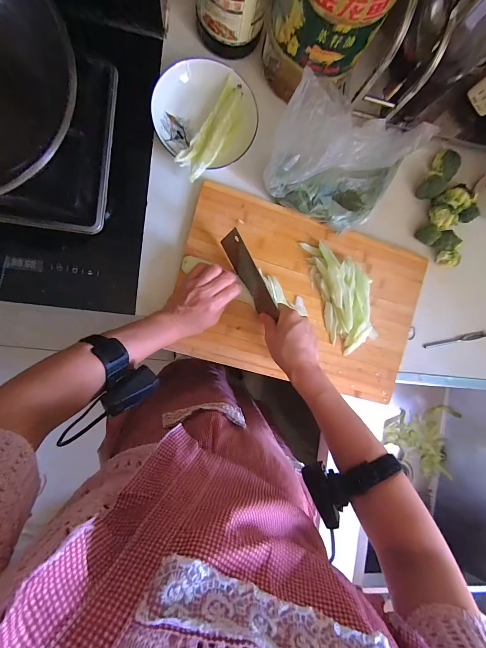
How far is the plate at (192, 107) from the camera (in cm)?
49.2
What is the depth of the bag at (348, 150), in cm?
49.9
